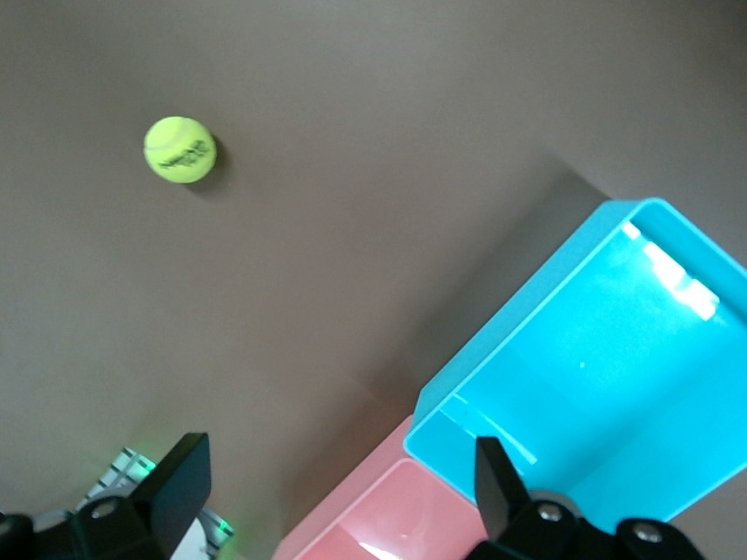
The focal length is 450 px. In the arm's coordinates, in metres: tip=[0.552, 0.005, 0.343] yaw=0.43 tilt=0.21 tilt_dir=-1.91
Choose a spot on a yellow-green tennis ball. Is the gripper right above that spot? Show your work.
Yellow-green tennis ball: pixel (180, 152)
Where the gripper would land: (408, 254)
Offset right in the picture ~ -0.216 m
Offset up in the picture ~ 0.111 m
Picture right, in the arm's axes = (cos(yaw), sin(yaw)) = (cos(0.43), sin(0.43)) = (0.909, 0.417)
Picture up, in the arm's axes = (-sin(yaw), cos(yaw)) = (-0.417, 0.909)
Move = offset right * picture right + offset up * picture up = -0.216 * (0.909, 0.417) + 0.111 * (-0.417, 0.909) = (-0.243, 0.011) m
New position = tip + move = (0.552, 0.005) + (-0.243, 0.011) = (0.309, 0.016) m
Length of the move = sqrt((-0.243)**2 + 0.011**2) = 0.243 m
Lined up (within 0.02 m)? 0.243 >= 0.02, so no
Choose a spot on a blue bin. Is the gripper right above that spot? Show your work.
Blue bin: pixel (605, 376)
Where the gripper would land: (408, 254)
Offset right in the picture ~ 0.219 m
Offset up in the picture ~ -0.136 m
Picture right, in the arm's axes = (cos(yaw), sin(yaw)) = (cos(0.43), sin(0.43)) = (0.909, 0.417)
Picture up, in the arm's axes = (-sin(yaw), cos(yaw)) = (-0.417, 0.909)
Move = offset right * picture right + offset up * picture up = 0.219 * (0.909, 0.417) + (-0.136) * (-0.417, 0.909) = (0.256, -0.032) m
New position = tip + move = (0.552, 0.005) + (0.256, -0.032) = (0.808, -0.027) m
Length of the move = sqrt(0.256**2 + (-0.032)**2) = 0.258 m
Lined up (within 0.02 m)? 0.258 >= 0.02, so no
